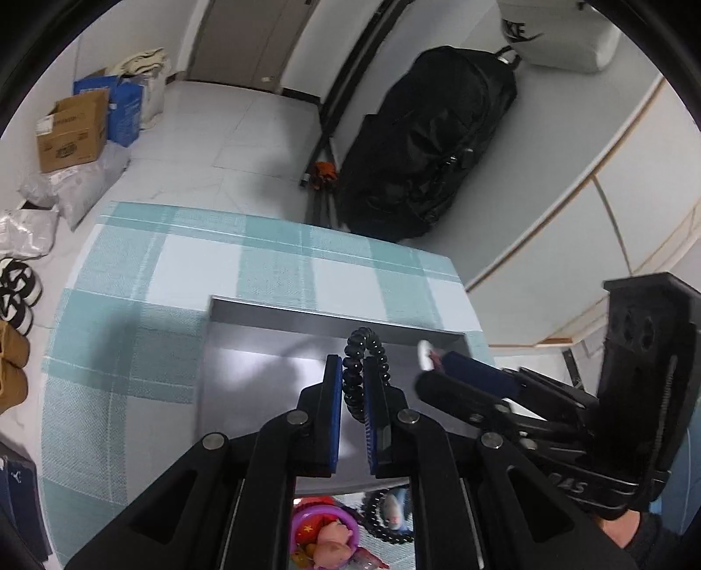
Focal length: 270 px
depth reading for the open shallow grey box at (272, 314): 153 mm
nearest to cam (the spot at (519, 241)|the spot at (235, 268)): the spot at (235, 268)
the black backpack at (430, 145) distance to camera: 360 mm
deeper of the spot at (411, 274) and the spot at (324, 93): the spot at (324, 93)
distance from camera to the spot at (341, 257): 283 mm
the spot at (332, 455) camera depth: 66 mm
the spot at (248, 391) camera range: 164 mm
